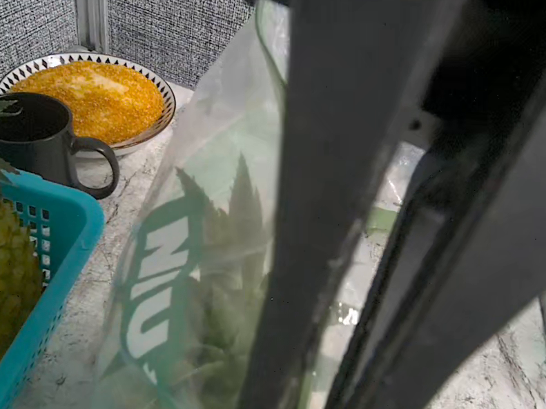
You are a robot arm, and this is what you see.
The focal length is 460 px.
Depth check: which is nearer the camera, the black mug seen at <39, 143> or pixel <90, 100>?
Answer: black mug seen at <39, 143>
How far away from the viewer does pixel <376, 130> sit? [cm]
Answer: 6.2
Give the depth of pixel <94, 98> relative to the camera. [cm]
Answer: 50.4
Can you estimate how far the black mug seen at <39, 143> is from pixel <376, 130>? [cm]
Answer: 39.4
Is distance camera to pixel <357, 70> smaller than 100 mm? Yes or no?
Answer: yes
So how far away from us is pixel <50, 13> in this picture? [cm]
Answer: 67.8
